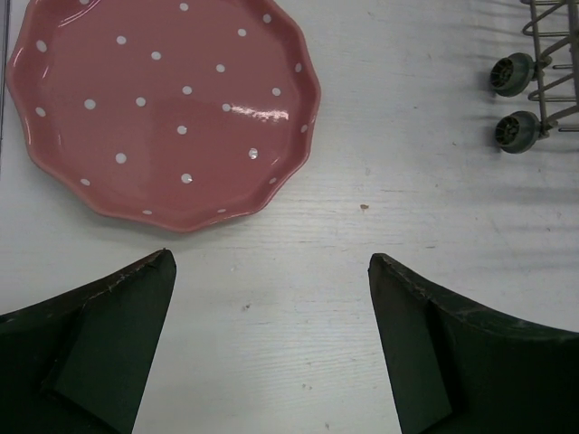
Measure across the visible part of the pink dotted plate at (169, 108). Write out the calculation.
Physical size ≈ 18.4 cm
Opposite edges: (21, 115), (315, 115)
Apparent size = 315 - 21 = 294 px
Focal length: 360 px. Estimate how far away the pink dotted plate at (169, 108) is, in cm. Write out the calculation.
Distance from the camera = focal length · physical size / apparent size = 360 · 18.4 / 294 = 22.5 cm
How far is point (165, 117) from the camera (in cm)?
24.1
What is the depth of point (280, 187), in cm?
26.6
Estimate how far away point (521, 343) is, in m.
0.05
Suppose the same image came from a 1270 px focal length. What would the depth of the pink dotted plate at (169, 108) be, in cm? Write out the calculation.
Distance from the camera = focal length · physical size / apparent size = 1270 · 18.4 / 294 = 79.5 cm
